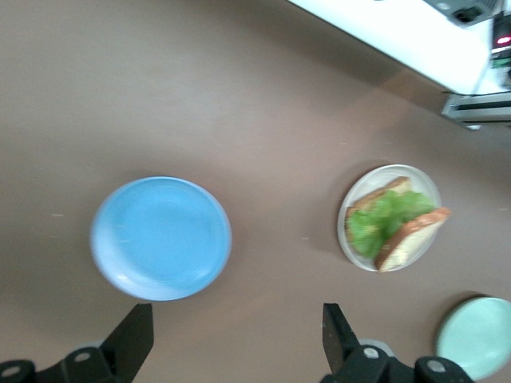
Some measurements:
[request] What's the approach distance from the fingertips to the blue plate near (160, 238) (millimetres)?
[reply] 317 mm.
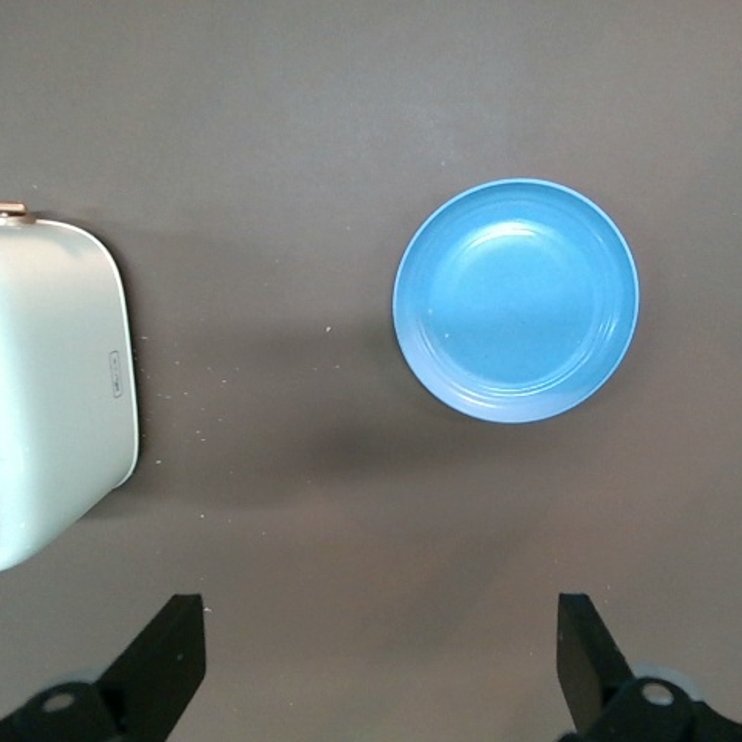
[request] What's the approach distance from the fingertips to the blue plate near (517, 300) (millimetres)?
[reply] 345 mm.
